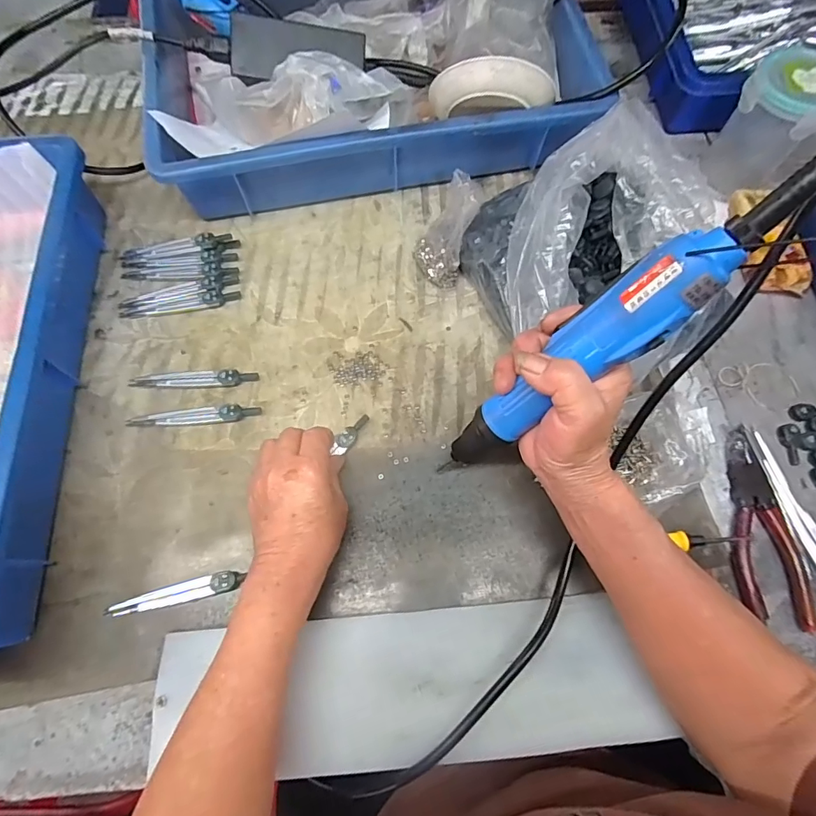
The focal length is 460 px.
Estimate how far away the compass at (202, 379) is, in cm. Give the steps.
Endpoints: (128, 382), (259, 376)
True span ≈ 11.8 cm
Apparent span = √((259 − 128)² + (382 − 376)²) = 131 px
Distance = focal length × true span / apparent span = 460 × 11.8 / 131 = 41.4 cm
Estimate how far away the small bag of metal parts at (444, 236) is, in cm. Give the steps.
Endpoints: (465, 173), (429, 282)
True span ≈ 10.7 cm
Apparent span = √((465 − 429)² + (282 − 173)²) = 115 px
Distance = focal length × true span / apparent span = 460 × 10.7 / 115 = 42.8 cm
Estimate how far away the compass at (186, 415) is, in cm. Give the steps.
Endpoints: (127, 425), (262, 409)
True span ≈ 11.8 cm
Apparent span = √((262 − 127)² + (425 − 409)²) = 136 px
Distance = focal length × true span / apparent span = 460 × 11.8 / 136 = 39.9 cm
